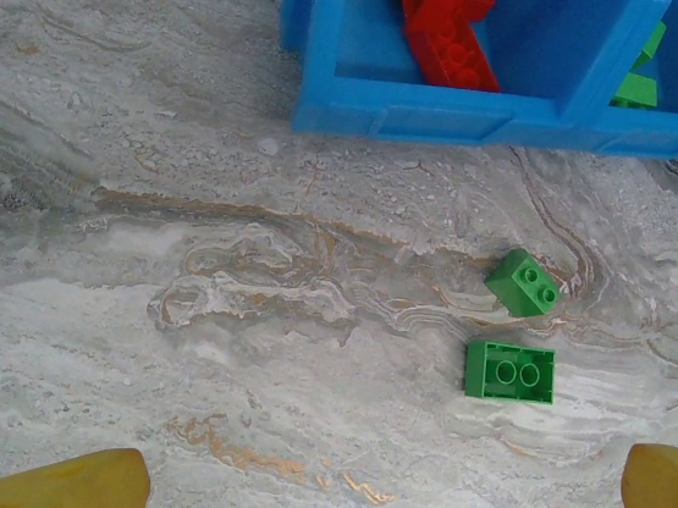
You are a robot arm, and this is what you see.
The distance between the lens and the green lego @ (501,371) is 11.0 inches.
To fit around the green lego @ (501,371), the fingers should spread 1.2 inches.
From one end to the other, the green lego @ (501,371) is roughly 2.1 inches.
